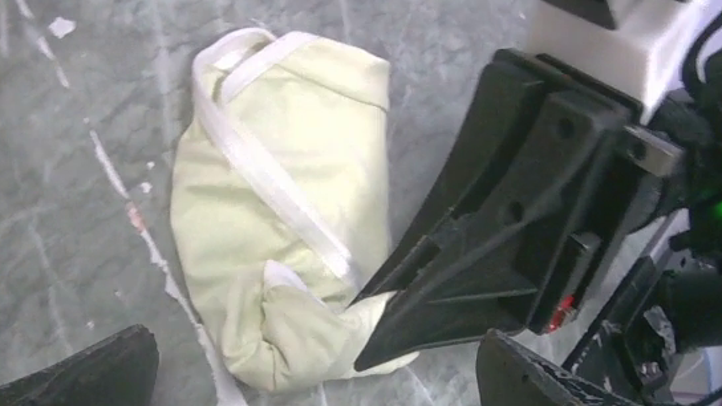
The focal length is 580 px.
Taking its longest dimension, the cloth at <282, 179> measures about 0.144 meters.
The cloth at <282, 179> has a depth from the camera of 0.221 meters.
